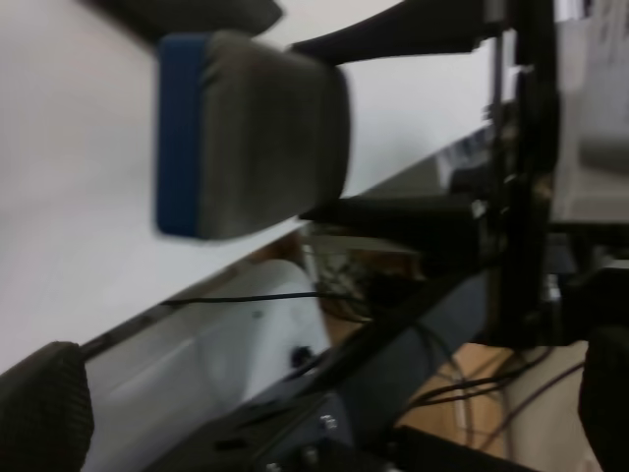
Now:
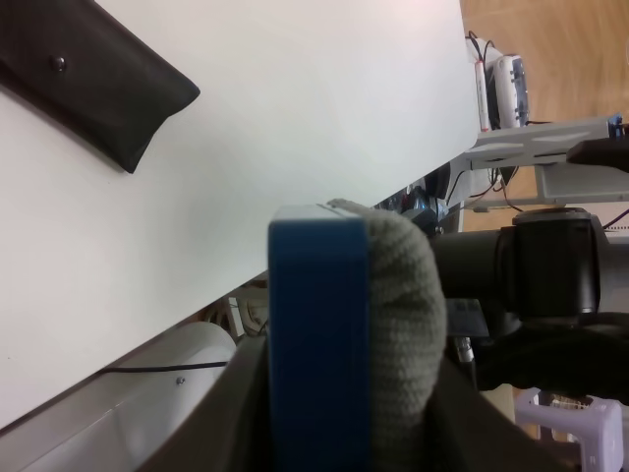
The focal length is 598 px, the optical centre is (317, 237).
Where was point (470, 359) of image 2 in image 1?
[551, 298]
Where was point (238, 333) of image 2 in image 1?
[313, 279]
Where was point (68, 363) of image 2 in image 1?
[154, 282]
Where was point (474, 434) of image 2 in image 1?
on the gripper
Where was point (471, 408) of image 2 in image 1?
on the gripper
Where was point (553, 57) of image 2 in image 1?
out of view
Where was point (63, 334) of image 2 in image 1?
[148, 254]
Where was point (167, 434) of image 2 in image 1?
[246, 364]
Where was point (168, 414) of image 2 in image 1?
[247, 346]
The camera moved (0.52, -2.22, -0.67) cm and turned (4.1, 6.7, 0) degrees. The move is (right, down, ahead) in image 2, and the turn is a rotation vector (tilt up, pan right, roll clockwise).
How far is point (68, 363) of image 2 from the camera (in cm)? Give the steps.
Same point in image 1: (154, 282)
Lens distortion: small
Without the rotation = (154, 282) rotated by (-4.1, -6.7, 0) degrees = (74, 328)
Parallax in y = 328 − 363 = -35 px
Pixels from centre = 328 − 237 = 91 px
Depth = (focal length × move down − pixels from centre × move ahead) ÷ parallax = (598 × (-2.22) − 91 × (-0.67)) ÷ (-35) = (-1327.56 − (-60.97)) ÷ (-35) = -1266.59 ÷ (-35) = 36.2 cm
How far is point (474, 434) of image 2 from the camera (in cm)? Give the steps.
Same point in image 1: it moves with the camera, so can't triangulate
Estimated depth ≈ 8.1 cm
